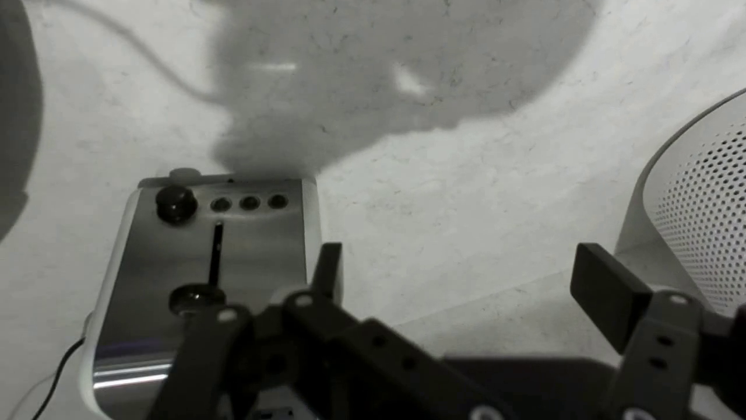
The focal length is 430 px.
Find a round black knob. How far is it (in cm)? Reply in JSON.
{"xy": [175, 197], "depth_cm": 32.1}
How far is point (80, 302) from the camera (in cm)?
49.7
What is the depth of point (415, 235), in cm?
49.6
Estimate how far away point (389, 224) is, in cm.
47.2
